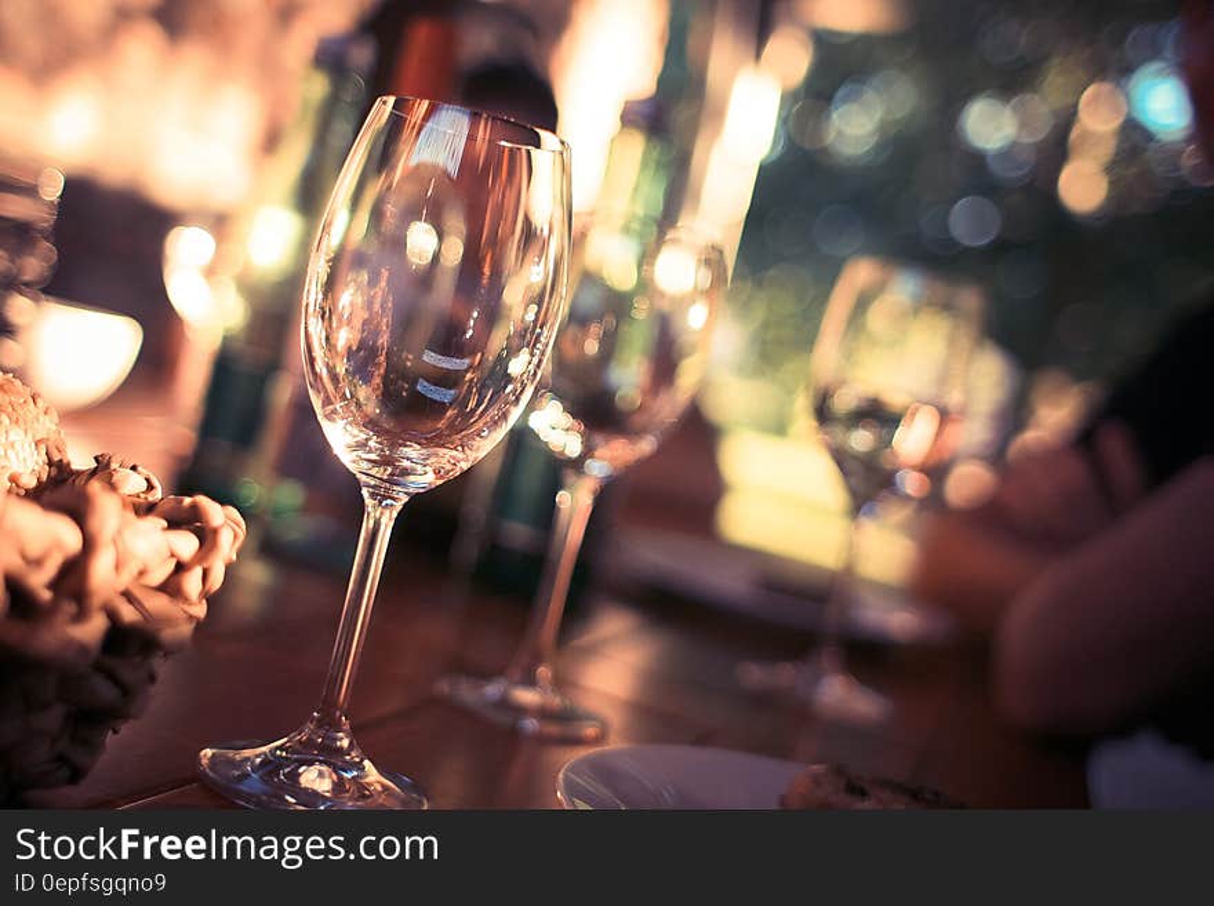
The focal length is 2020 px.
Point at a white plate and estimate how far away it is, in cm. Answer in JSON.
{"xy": [672, 779], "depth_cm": 66.9}
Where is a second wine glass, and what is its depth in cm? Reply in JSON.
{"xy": [603, 429], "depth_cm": 80.2}
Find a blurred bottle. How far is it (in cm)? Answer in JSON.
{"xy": [522, 458], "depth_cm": 98.4}
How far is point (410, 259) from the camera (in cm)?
59.7
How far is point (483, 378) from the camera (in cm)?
60.9
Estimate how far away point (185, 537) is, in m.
0.539
